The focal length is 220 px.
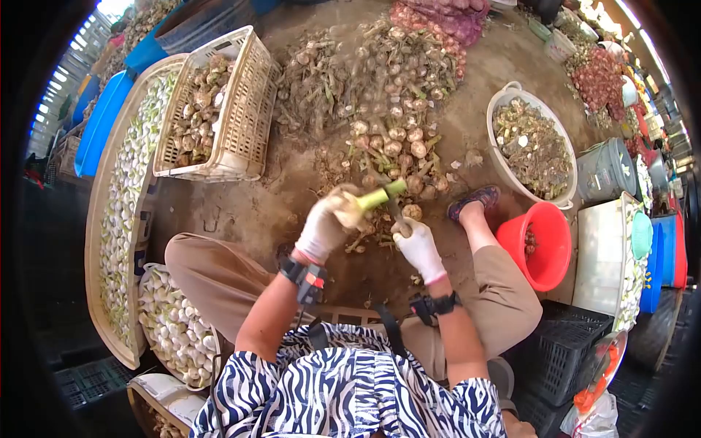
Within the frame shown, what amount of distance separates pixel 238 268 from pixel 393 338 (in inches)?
15.17

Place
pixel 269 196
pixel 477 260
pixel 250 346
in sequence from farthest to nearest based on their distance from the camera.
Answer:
pixel 269 196
pixel 477 260
pixel 250 346

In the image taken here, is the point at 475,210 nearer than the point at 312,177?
Yes

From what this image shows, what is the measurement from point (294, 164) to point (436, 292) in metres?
0.657

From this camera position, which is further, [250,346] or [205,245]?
[205,245]

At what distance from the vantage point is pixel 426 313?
419mm

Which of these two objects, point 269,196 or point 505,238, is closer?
point 505,238

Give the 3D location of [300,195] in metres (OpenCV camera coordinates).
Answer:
(-0.218, -0.112, 0.768)

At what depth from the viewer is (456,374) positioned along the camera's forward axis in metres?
0.338

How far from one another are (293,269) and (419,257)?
228 mm

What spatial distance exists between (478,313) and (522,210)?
0.647 m

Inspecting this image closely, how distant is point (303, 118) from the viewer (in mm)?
724

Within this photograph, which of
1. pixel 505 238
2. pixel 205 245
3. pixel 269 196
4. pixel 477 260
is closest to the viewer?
pixel 205 245

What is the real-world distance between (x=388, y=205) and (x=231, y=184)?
2.025 ft

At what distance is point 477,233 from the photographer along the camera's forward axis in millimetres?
622

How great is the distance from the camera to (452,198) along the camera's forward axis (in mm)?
777

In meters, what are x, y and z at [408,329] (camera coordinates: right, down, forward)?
(0.108, 0.238, 0.473)

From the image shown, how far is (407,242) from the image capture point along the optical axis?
1.380 feet

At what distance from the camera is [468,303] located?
0.462 m

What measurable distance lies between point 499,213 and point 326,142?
746 mm

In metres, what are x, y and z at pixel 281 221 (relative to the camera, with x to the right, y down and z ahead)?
(-0.284, -0.018, 0.760)

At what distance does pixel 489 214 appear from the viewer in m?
0.730

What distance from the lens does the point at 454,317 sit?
14.81 inches
